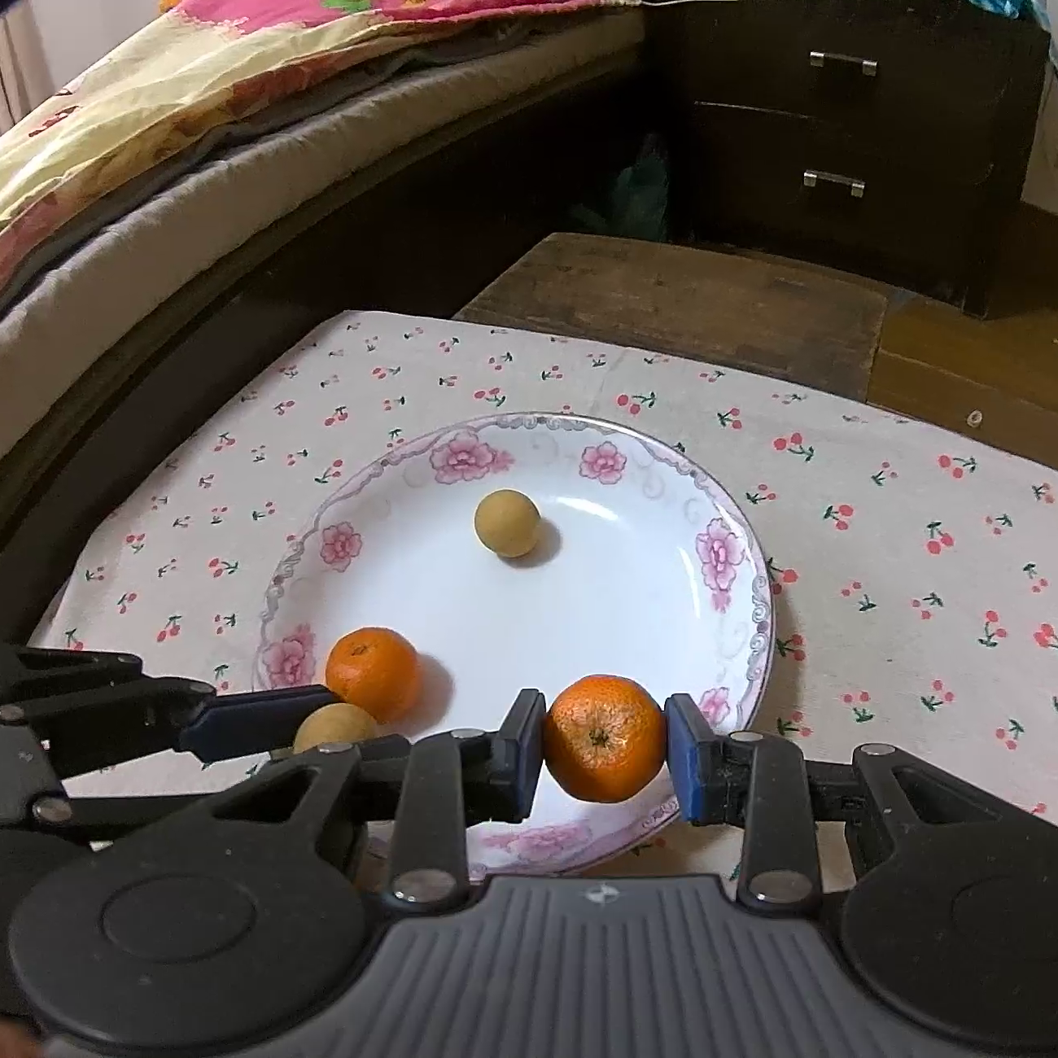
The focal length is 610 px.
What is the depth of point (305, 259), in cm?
36.8
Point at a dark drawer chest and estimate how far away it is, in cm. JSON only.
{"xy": [840, 123], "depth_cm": 63.9}
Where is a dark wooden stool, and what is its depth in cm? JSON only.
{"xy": [676, 293], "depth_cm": 38.4}
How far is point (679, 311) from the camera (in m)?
0.37
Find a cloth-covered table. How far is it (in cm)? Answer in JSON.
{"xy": [961, 585], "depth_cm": 22.3}
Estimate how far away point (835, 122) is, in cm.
64.3
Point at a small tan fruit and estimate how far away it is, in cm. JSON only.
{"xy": [505, 522], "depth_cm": 23.1}
